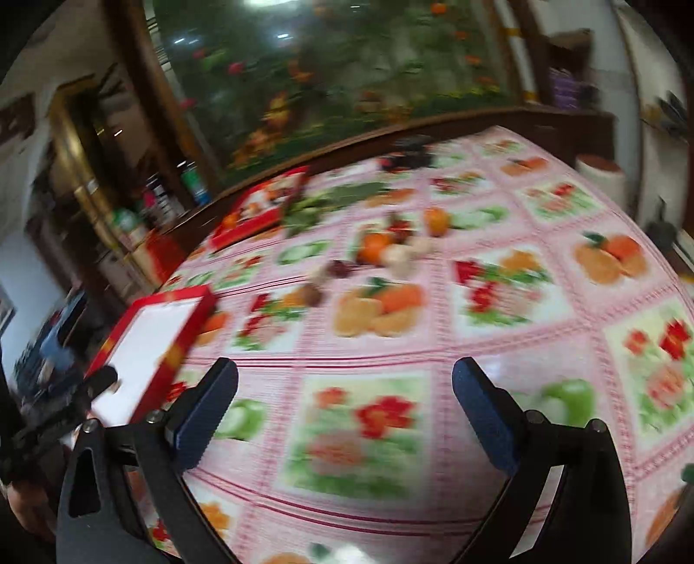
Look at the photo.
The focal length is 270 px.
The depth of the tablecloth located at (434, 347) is 19.1 centimetres.
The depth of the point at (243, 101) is 111.9 centimetres.
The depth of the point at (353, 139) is 115.0 centimetres.
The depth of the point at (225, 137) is 128.0 centimetres.
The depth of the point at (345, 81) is 104.3 centimetres.
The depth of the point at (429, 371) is 17.8 centimetres.
